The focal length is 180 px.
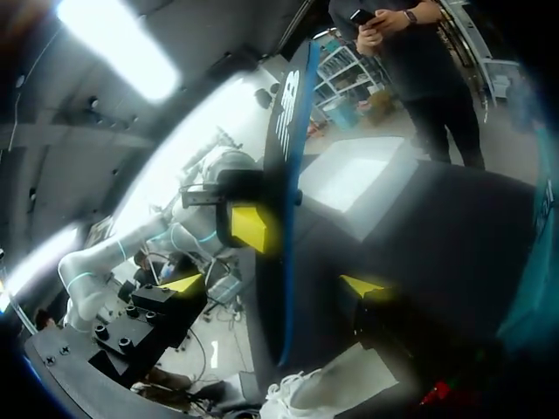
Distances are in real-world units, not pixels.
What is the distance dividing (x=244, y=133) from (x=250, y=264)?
4169 mm

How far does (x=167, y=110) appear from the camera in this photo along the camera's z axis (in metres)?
3.556

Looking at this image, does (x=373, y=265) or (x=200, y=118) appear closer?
(x=373, y=265)

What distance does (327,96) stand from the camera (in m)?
3.985

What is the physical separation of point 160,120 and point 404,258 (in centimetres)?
512.4

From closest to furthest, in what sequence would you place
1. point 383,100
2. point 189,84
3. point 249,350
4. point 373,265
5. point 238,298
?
point 373,265, point 249,350, point 238,298, point 383,100, point 189,84

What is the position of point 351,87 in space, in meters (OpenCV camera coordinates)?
(1.524, -2.424, 2.774)

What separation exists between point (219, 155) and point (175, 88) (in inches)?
182.54

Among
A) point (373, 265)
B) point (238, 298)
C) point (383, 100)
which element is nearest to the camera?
point (373, 265)

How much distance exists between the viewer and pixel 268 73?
3951 mm

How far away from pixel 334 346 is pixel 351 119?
3.857 meters

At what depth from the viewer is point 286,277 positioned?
9.7 cm

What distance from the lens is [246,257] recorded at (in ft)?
2.543

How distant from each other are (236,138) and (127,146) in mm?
2732

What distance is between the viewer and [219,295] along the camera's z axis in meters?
1.886

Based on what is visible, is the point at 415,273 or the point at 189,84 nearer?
the point at 415,273

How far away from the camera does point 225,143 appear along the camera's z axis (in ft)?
4.913

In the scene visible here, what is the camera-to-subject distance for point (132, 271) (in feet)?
11.987

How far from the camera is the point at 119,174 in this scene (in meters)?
3.582

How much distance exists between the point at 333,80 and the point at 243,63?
2476 mm

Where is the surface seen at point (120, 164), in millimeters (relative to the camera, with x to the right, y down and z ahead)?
(-3923, -1209, 3417)

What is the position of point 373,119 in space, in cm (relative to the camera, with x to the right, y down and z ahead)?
(161.9, -150.1, 240.4)

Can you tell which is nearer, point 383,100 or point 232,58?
point 383,100
